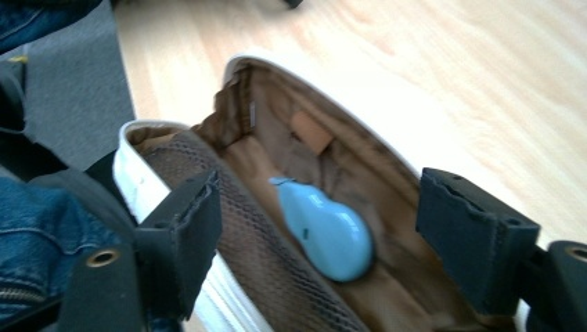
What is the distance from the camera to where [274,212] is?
0.752ft

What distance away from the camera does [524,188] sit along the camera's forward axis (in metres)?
0.231

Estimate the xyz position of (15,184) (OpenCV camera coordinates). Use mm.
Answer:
(-228, 16, 246)

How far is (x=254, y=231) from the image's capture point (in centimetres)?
17.0

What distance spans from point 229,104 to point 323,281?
0.135m

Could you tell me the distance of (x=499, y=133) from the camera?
0.254 meters

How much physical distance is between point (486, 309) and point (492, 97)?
0.259m

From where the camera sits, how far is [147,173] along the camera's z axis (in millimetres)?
149

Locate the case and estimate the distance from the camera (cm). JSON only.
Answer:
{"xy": [130, 166], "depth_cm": 15.2}

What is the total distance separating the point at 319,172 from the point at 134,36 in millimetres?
275

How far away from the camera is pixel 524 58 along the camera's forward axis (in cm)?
29.0

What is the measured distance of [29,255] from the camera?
19.6 cm

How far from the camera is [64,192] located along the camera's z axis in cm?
27.3

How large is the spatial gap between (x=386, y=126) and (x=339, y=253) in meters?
0.128

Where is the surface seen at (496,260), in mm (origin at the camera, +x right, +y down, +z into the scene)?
(46, 22, 68)

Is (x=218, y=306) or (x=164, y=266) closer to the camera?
(x=164, y=266)

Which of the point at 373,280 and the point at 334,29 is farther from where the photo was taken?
the point at 334,29

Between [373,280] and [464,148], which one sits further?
[464,148]
